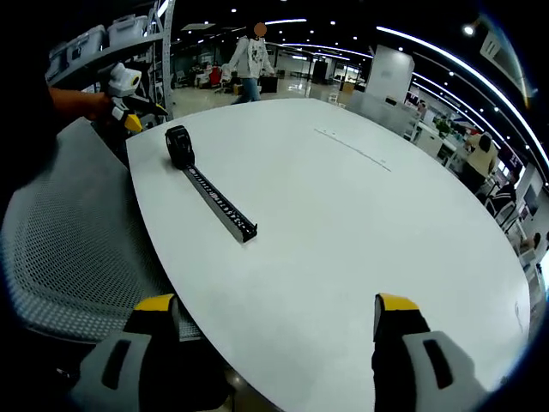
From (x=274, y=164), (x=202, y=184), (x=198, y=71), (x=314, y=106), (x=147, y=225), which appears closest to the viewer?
(x=147, y=225)

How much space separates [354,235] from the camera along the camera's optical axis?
0.279 metres

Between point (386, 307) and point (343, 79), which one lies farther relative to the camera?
point (343, 79)

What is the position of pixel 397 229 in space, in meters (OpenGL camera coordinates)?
(0.236, -0.035, -0.298)

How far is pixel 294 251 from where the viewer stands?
24.8cm

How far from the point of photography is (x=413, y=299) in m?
0.201

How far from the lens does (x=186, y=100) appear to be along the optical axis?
3.451 meters

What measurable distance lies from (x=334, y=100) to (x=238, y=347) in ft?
18.471

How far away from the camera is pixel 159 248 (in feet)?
0.724

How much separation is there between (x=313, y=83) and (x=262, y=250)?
6532 millimetres

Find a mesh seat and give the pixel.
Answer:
(69,258)

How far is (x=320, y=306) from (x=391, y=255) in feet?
0.519

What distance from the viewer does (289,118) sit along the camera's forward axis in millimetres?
657

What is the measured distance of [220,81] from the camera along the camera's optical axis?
3984 millimetres

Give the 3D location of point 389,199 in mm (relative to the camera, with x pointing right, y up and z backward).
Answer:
(260, 29, -361)

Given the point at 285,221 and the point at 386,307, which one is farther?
the point at 285,221

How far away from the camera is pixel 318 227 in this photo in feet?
0.924

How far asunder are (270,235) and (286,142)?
317 millimetres
